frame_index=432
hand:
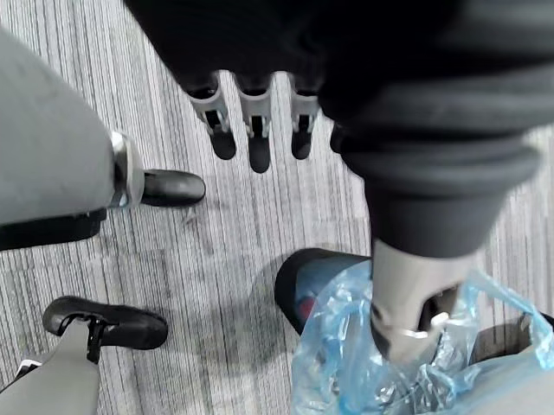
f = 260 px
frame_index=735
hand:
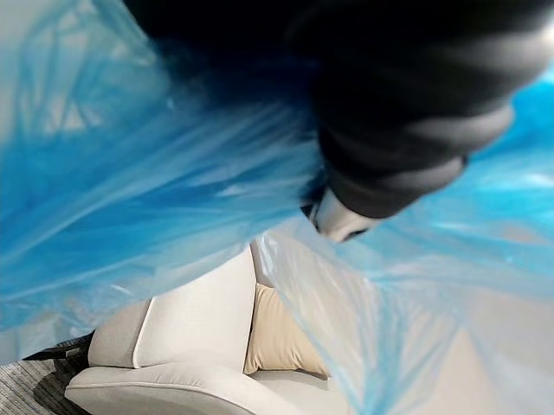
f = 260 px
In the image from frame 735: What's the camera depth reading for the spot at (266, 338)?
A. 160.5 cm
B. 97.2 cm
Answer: B
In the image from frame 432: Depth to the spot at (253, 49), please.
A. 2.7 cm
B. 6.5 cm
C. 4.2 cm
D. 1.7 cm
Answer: B
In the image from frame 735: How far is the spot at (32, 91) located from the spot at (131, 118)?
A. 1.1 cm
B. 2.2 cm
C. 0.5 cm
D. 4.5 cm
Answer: B
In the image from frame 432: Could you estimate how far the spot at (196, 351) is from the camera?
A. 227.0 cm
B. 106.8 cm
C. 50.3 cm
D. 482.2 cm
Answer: C
